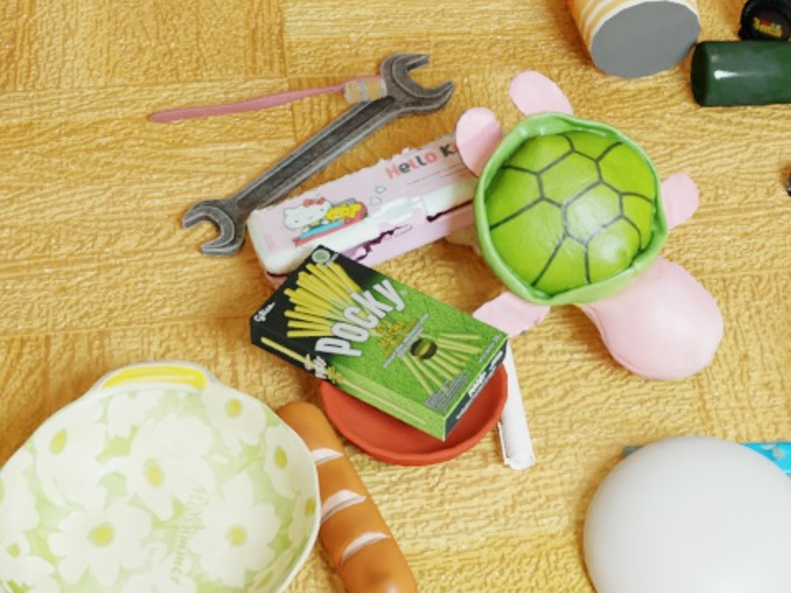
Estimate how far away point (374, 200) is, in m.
1.061
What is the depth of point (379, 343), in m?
0.975
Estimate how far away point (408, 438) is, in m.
0.980
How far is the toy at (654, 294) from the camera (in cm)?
103.7
